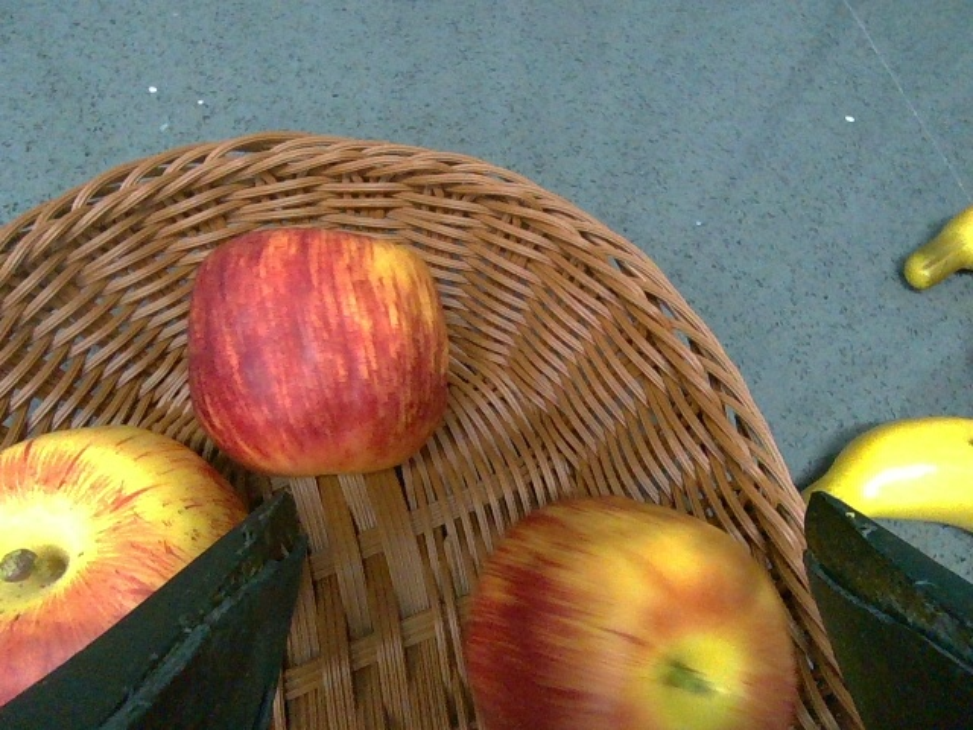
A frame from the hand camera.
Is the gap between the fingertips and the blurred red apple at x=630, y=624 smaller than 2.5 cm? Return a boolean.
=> False
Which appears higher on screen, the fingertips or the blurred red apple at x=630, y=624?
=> The fingertips
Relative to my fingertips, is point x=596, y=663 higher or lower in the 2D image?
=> Lower
